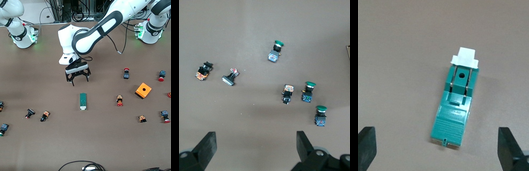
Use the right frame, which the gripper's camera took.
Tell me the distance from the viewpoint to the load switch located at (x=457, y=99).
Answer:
29.7 centimeters
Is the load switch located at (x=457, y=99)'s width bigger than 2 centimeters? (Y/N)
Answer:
Y
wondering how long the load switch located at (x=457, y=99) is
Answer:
13.9 centimeters
